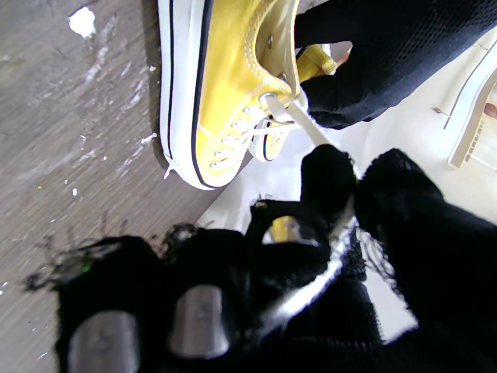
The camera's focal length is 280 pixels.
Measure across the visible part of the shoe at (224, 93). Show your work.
True span ~ 9.2 cm
Edge pixels: (161, 95), (302, 92)
Span in the image = sqrt((302 - 161)**2 + (95 - 92)**2) = 141 px
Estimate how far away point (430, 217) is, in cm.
6.6
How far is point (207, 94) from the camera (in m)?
0.183
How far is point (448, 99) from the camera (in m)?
0.674
